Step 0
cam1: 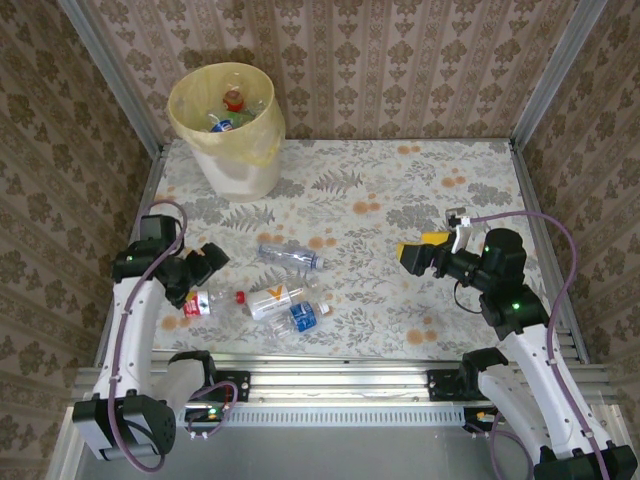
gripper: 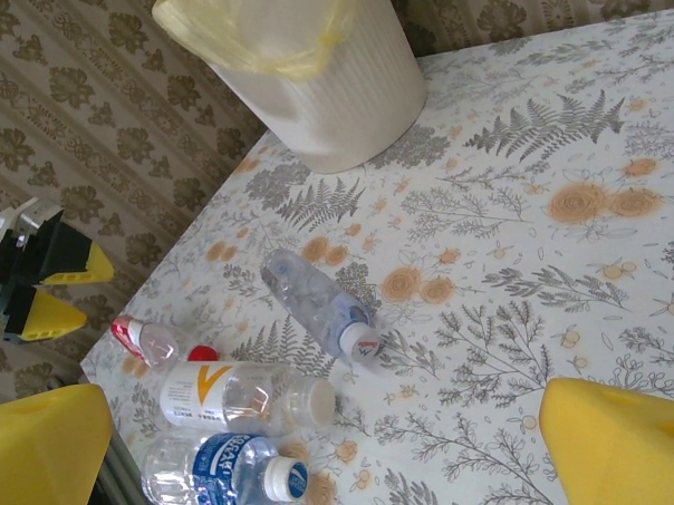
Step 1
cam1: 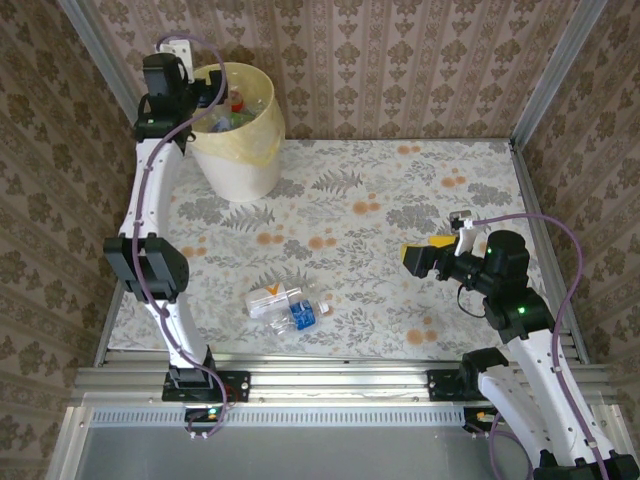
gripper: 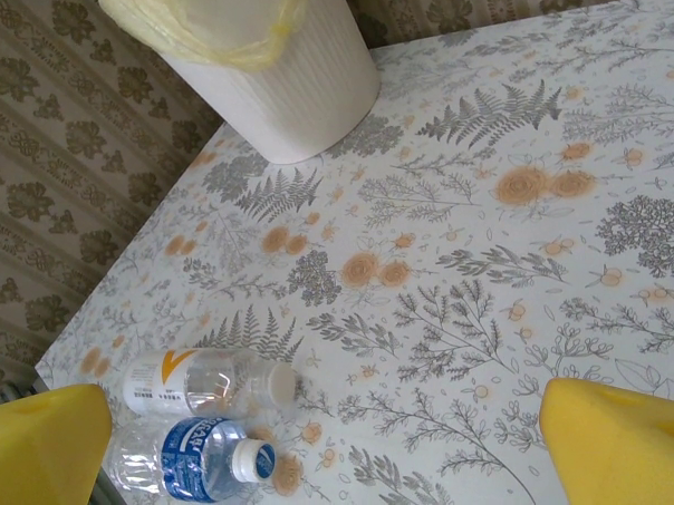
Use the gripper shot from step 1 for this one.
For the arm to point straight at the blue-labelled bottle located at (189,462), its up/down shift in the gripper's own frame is 0.233m down.
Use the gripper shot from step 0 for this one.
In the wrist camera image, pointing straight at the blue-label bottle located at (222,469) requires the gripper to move down.
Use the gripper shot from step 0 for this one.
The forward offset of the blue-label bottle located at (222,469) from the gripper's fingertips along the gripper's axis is 0.160m.
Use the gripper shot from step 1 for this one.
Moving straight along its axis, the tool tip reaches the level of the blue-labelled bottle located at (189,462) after 0.165m.
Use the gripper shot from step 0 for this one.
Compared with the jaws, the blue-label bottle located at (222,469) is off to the left.
